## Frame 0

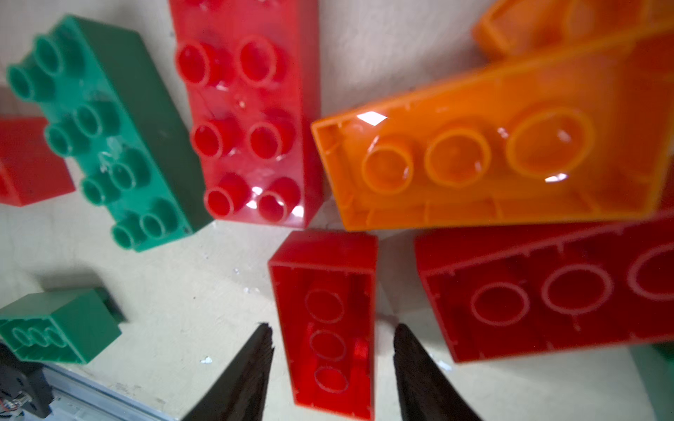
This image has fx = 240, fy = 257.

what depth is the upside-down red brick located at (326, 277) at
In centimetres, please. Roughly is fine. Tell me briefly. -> Roughly 7 centimetres from the viewpoint.
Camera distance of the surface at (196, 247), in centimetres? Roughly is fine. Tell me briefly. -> Roughly 11 centimetres.
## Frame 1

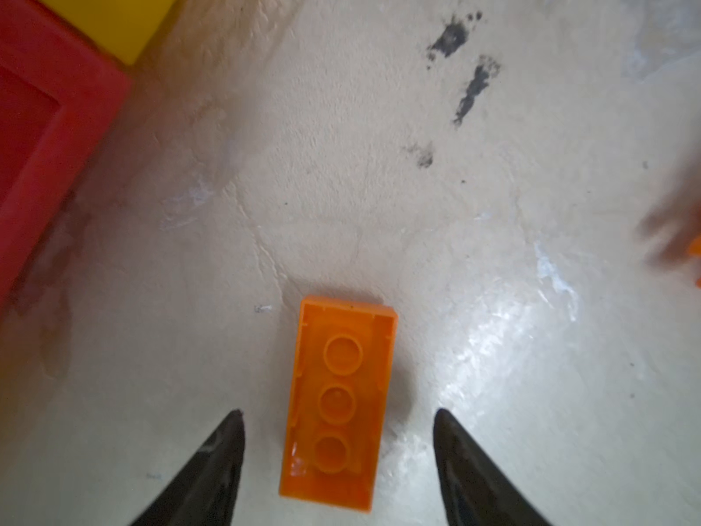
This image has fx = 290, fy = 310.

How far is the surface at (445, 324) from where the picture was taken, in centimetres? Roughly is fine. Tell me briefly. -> 11 centimetres from the camera.
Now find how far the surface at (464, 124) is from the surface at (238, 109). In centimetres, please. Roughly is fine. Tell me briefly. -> Around 8 centimetres.
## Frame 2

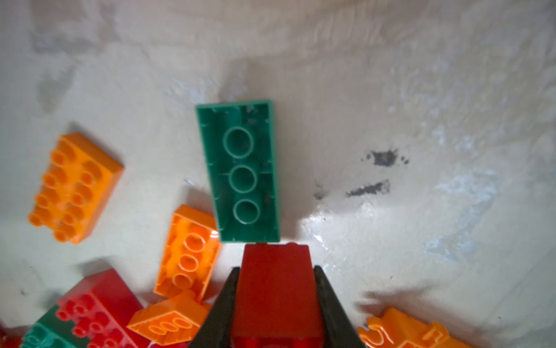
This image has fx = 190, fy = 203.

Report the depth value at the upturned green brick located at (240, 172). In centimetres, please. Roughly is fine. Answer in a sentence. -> The upturned green brick located at (240, 172) sits about 9 centimetres away.
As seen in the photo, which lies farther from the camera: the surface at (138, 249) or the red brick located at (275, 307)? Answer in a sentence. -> That's the surface at (138, 249).
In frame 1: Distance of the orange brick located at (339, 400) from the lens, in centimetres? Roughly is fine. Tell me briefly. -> Roughly 10 centimetres.
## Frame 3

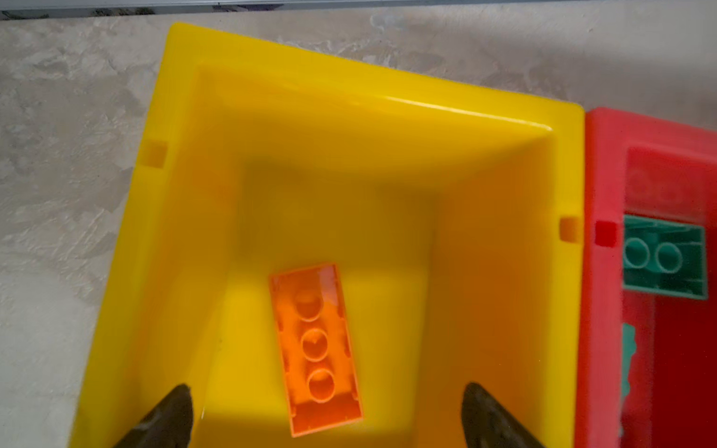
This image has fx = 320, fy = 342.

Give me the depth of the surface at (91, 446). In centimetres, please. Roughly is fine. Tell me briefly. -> Roughly 7 centimetres from the viewpoint.
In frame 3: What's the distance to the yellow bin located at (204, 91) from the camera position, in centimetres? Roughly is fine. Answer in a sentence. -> I'd estimate 9 centimetres.
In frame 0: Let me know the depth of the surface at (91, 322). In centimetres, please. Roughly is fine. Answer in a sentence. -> It's 13 centimetres away.
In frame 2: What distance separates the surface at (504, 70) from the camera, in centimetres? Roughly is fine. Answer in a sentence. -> The camera is 9 centimetres from the surface at (504, 70).
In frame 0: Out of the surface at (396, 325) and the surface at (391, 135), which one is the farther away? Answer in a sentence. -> The surface at (396, 325), it's more distant.
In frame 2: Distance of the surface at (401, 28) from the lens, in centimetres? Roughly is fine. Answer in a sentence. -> That's 9 centimetres.
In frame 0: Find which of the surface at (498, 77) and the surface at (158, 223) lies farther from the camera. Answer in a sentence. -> The farther one is the surface at (158, 223).
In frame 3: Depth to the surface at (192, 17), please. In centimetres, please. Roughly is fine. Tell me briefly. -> Depth: 16 centimetres.
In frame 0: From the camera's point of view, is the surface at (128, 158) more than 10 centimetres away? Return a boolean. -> False
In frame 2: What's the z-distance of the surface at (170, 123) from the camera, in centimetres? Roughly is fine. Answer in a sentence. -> It's roughly 11 centimetres from the lens.
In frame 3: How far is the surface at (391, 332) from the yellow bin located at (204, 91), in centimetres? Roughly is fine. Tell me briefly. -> Just about 13 centimetres.
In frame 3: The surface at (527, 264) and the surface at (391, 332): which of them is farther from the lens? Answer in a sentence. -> The surface at (391, 332) is further away.
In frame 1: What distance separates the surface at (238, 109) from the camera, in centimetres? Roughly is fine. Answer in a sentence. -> The surface at (238, 109) sits about 10 centimetres away.
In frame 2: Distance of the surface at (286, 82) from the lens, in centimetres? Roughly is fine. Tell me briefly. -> Roughly 10 centimetres.
